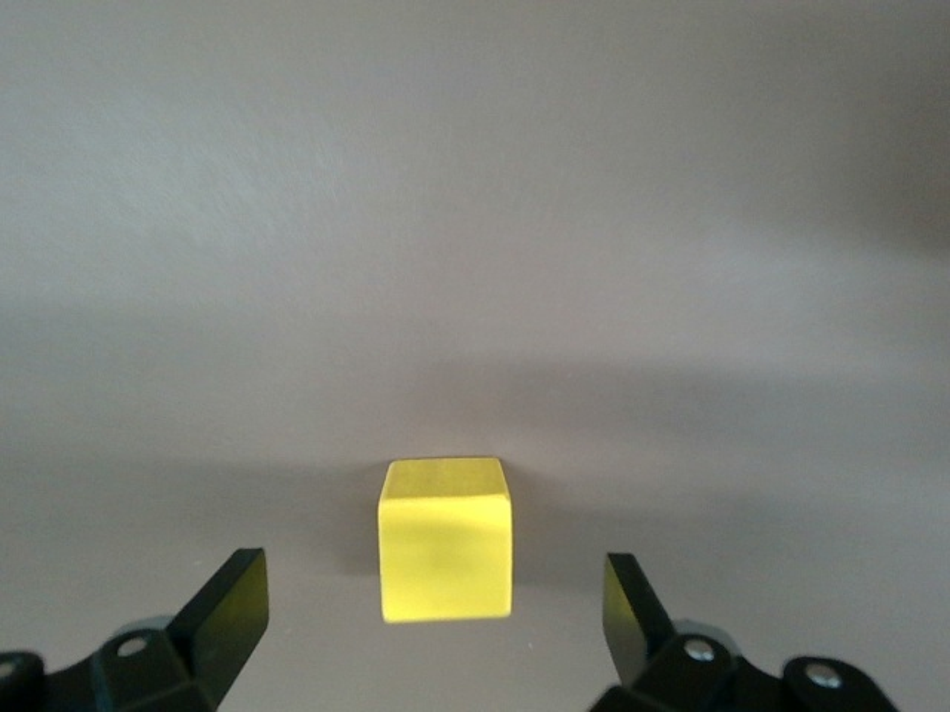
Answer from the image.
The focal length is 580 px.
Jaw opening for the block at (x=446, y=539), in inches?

It's about 1.9 inches across.

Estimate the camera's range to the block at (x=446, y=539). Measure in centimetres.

Depth: 20.8 centimetres.

